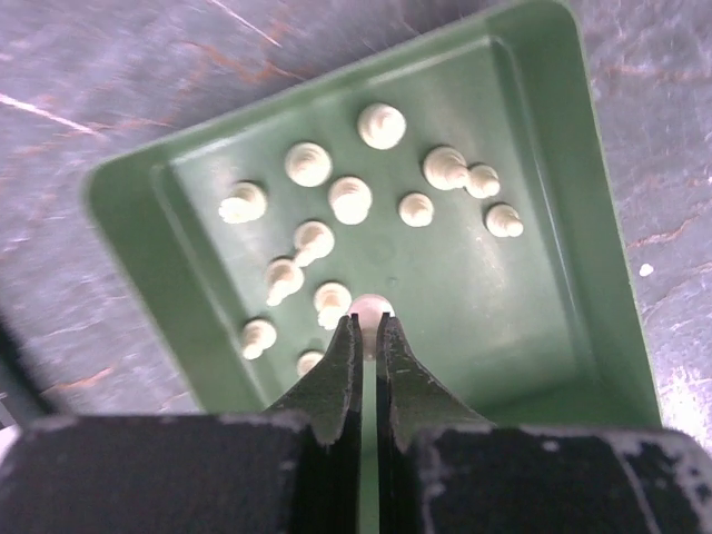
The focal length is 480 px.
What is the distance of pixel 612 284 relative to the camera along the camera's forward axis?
0.203 meters

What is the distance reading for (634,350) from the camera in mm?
206

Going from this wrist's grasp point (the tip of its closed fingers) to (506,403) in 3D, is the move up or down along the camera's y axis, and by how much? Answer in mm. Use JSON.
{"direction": "down", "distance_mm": 58}

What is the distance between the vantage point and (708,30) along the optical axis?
21.4cm

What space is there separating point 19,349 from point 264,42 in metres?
0.195

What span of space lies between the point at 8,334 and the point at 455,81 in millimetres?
251

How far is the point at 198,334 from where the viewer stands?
215mm

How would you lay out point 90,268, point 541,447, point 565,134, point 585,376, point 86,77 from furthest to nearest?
1. point 585,376
2. point 90,268
3. point 86,77
4. point 565,134
5. point 541,447

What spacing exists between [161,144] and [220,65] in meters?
0.045

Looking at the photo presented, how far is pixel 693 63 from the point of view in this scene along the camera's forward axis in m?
0.218

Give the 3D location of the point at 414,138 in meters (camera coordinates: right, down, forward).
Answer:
(0.027, -0.060, 0.223)

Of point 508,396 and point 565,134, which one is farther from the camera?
point 508,396

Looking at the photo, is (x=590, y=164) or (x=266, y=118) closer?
(x=590, y=164)

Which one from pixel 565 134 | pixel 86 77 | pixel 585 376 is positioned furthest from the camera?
pixel 585 376

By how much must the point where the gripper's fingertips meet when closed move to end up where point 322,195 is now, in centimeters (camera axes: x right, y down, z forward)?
(-2.1, -5.3, 8.1)

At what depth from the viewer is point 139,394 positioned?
259 millimetres

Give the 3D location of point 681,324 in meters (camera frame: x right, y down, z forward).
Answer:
(0.181, 0.032, 0.257)

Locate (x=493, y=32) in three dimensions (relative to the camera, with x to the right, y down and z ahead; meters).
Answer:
(0.061, -0.103, 0.208)

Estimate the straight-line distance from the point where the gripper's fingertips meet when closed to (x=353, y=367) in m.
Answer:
0.049

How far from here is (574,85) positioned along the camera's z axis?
0.172m

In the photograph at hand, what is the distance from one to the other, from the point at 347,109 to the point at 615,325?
158 millimetres

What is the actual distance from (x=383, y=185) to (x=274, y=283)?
7.0 centimetres

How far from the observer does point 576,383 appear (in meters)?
0.262

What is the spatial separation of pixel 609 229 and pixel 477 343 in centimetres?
9.6

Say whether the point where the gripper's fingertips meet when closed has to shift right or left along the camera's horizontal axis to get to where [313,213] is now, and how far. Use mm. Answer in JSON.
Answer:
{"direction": "left", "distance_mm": 26}

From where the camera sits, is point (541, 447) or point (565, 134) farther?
point (565, 134)

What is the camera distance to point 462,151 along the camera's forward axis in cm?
22.6
